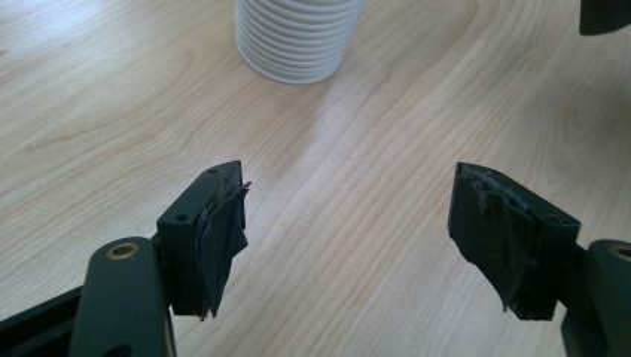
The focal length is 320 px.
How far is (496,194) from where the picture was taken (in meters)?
0.081

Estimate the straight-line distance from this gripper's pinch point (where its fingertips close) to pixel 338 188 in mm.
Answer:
68

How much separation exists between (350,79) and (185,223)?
0.565 ft

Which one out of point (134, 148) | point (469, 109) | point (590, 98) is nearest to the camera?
point (134, 148)

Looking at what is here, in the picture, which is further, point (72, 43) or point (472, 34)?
point (472, 34)

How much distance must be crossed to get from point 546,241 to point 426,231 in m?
0.114

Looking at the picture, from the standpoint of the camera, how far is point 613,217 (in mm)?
213

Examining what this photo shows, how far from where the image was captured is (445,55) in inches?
9.53

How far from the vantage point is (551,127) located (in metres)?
0.235

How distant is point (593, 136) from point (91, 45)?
0.345 metres

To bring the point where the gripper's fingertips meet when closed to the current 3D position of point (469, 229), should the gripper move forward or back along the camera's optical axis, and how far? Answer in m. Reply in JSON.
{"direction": "back", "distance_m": 0.020}

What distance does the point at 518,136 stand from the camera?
0.224m

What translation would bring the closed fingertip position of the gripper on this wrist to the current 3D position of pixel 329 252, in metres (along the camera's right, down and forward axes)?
(-0.003, 0.035, 0.053)

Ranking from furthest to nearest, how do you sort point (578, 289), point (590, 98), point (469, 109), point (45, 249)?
1. point (590, 98)
2. point (469, 109)
3. point (45, 249)
4. point (578, 289)

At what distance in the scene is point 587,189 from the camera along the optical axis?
0.218 meters

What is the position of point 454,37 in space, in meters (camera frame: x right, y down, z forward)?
(0.109, -0.111, 0.253)

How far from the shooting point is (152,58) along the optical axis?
0.188m

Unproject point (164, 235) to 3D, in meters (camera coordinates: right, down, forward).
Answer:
(-0.031, 0.012, 0.066)

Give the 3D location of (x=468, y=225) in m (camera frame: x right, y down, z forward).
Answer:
(0.044, 0.013, 0.092)

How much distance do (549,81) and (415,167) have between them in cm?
15.7

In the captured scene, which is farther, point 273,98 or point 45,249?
point 273,98

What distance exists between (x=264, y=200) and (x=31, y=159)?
0.364 ft

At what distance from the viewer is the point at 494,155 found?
0.699 ft

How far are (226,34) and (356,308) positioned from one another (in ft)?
0.592

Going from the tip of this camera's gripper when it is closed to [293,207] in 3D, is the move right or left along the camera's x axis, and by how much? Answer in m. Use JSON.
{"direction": "left", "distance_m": 0.021}

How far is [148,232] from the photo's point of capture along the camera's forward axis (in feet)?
0.491

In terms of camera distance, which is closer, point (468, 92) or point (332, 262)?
point (332, 262)
